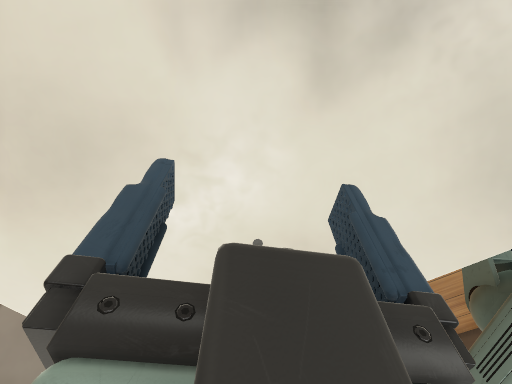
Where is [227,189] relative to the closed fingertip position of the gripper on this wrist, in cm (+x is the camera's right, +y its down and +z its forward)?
(-2.9, -0.3, 11.2)

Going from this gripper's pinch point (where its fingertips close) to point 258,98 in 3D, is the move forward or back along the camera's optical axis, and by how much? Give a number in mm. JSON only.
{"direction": "forward", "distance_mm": 63}

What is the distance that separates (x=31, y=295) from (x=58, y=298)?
399 millimetres

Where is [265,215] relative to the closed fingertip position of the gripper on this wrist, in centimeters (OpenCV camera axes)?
(1.0, 2.5, 13.0)

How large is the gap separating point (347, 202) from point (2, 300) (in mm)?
479

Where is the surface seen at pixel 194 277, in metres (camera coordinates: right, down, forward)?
(-0.079, 0.110, 0.343)

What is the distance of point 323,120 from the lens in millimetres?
231

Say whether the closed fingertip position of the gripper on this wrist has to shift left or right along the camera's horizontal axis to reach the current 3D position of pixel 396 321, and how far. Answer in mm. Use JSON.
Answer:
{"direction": "right", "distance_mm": 37}

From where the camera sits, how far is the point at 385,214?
0.944 feet

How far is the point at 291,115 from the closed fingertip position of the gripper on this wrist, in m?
0.10

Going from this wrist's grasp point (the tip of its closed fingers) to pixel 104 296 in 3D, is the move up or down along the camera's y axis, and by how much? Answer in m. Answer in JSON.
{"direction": "down", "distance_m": 0.025}

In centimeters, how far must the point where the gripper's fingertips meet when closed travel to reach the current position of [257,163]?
9.9

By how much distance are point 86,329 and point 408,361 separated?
2.88 inches

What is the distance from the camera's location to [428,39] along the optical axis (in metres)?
0.20

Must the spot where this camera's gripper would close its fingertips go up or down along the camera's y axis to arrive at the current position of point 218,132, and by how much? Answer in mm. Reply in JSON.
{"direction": "up", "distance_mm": 53}

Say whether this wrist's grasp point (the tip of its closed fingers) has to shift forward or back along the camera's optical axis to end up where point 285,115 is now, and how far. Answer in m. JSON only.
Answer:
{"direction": "forward", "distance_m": 0.071}

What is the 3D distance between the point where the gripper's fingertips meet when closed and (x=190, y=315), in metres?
0.10

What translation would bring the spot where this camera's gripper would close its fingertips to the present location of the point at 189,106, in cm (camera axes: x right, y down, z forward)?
(-5.6, -7.2, 6.6)

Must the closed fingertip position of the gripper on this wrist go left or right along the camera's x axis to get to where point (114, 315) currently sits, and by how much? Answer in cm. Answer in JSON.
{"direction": "left", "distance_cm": 3.3}

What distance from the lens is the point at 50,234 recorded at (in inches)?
11.90
